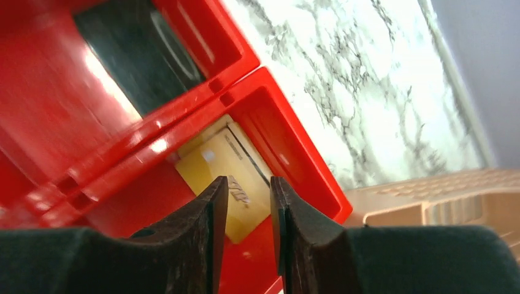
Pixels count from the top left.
[request] Along the approach vector, what's the offset from the TCP to the gold card at (x=222, y=157)?
[reply] 5.5 cm
[request] teleop check: sideways distance from claw to the gold card at (x=222, y=157)?
[reply] Left by 2.5 cm
